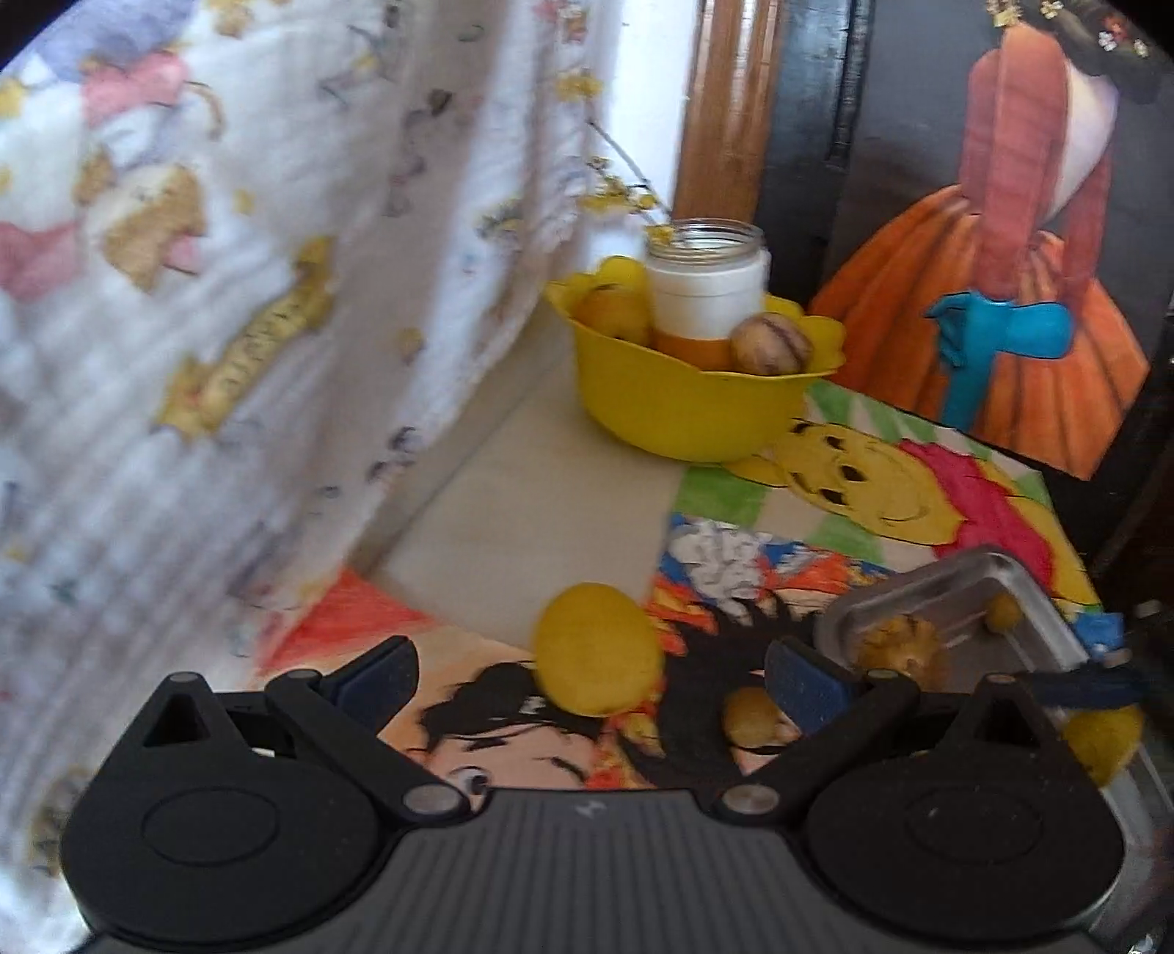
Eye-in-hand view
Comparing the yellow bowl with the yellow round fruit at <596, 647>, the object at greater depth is the yellow bowl.
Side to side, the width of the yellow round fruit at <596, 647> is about 0.053 m.
